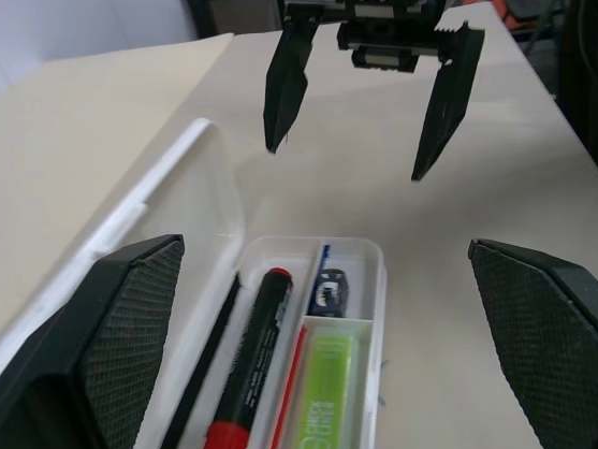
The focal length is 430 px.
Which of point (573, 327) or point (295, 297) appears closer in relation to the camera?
point (573, 327)

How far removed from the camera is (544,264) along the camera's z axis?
2.93 inches

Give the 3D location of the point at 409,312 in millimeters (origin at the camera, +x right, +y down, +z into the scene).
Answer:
(61, 48, 234)

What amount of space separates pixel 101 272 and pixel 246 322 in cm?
18.2

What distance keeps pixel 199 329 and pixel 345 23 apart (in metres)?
0.182

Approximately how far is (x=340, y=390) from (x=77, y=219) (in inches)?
10.69

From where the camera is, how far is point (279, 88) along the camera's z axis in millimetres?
223

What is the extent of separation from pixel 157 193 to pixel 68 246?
18.2 cm

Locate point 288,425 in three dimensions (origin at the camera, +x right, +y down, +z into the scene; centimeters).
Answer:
(-0.5, 9.1, 19.1)

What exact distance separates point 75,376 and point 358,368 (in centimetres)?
16.8

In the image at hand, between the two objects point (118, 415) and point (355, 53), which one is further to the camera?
point (355, 53)

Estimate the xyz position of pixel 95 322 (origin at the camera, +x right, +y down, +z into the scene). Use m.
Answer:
(-0.030, 0.014, 0.062)

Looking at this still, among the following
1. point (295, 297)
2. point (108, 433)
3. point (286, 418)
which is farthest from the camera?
point (295, 297)

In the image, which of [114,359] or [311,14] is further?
[311,14]

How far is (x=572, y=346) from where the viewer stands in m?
0.065

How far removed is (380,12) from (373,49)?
2.6cm

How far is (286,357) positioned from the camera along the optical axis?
0.223 meters

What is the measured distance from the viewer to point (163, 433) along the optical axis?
198 mm

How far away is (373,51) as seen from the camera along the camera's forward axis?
224mm

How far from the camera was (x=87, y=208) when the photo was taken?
36.6cm

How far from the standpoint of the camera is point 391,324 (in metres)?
0.230

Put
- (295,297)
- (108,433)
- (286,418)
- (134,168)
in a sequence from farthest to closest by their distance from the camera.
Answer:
(134,168)
(295,297)
(286,418)
(108,433)

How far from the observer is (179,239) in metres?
0.103
